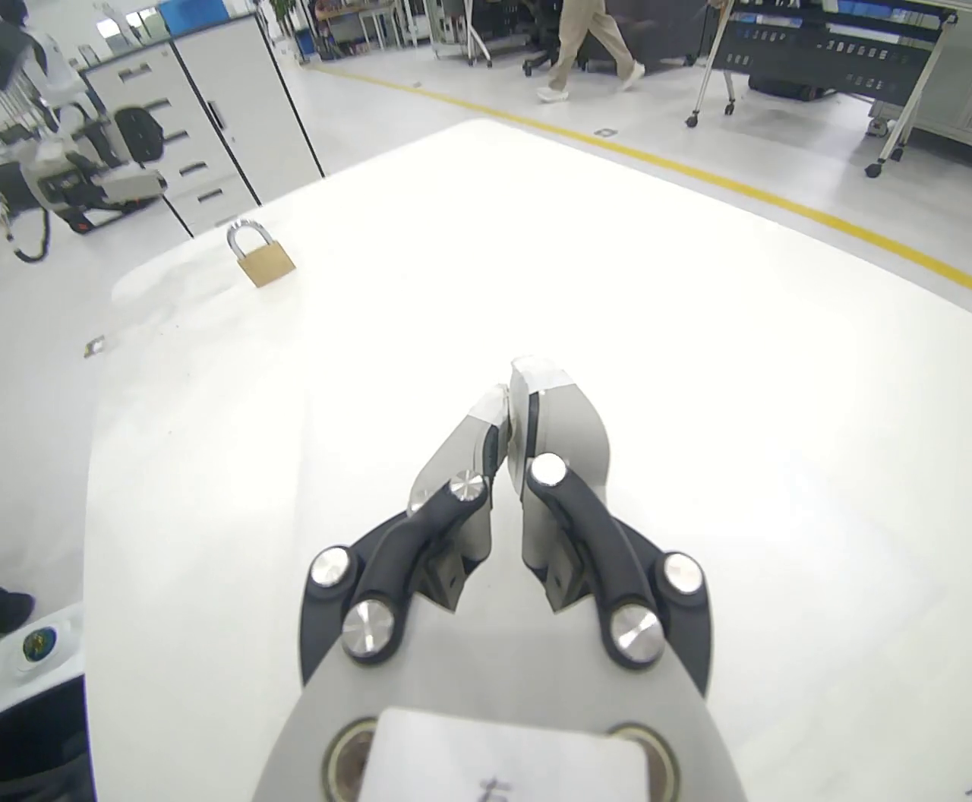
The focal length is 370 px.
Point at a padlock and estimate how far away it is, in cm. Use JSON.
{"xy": [268, 263], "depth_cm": 38.1}
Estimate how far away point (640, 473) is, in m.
0.195
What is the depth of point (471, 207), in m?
0.412
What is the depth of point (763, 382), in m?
0.216
